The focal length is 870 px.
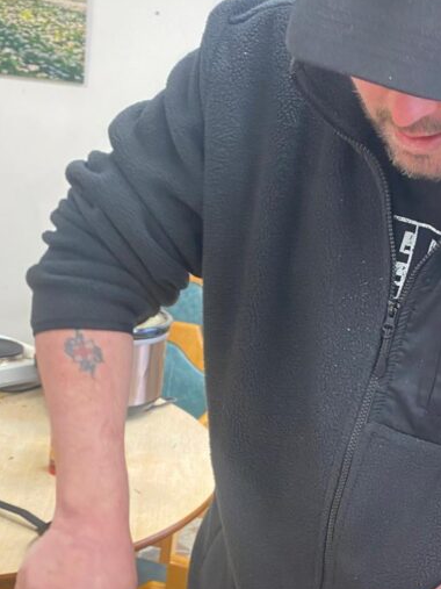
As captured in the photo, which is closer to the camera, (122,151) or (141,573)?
(122,151)

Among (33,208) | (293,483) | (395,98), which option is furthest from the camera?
(33,208)

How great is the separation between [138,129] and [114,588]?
51cm

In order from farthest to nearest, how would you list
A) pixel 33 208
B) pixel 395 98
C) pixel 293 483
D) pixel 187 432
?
pixel 33 208
pixel 187 432
pixel 293 483
pixel 395 98

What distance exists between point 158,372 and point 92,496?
99cm

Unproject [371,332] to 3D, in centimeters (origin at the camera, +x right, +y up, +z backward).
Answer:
(16, -4, -90)

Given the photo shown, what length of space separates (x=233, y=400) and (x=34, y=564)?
0.93 ft

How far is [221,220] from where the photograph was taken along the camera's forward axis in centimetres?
98

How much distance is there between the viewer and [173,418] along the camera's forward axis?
75.5 inches

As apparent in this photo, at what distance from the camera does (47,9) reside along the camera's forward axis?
3.61m

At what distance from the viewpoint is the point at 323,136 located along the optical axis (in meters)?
0.95

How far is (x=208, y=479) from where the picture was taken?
5.29ft

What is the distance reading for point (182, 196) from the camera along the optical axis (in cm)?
100

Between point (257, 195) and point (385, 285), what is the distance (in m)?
0.18

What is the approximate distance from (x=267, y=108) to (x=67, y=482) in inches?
17.9

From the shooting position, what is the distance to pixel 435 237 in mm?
891

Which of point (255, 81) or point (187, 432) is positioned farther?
point (187, 432)

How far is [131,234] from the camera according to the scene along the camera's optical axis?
99cm

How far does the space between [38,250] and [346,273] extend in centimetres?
306

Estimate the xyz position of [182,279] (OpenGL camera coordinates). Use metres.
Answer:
(-0.05, 0.02, -1.08)

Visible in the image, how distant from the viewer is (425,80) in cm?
72

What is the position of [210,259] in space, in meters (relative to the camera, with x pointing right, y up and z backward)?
(-0.01, 0.04, -1.00)

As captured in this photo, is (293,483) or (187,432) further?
(187,432)
